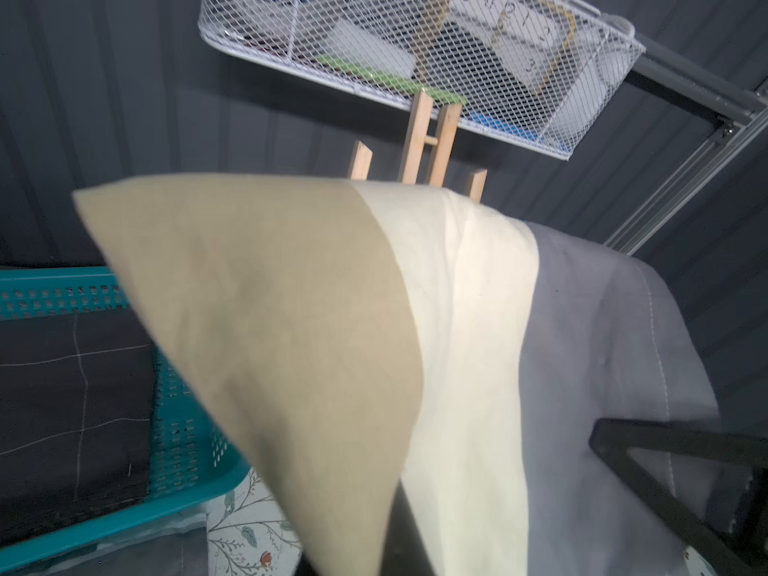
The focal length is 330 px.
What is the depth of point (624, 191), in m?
0.607
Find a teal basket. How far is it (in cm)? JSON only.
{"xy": [198, 466], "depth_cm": 36.1}
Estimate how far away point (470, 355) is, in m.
0.144
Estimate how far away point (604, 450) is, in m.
0.166
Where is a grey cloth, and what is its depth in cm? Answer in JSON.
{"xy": [609, 360], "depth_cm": 17.7}
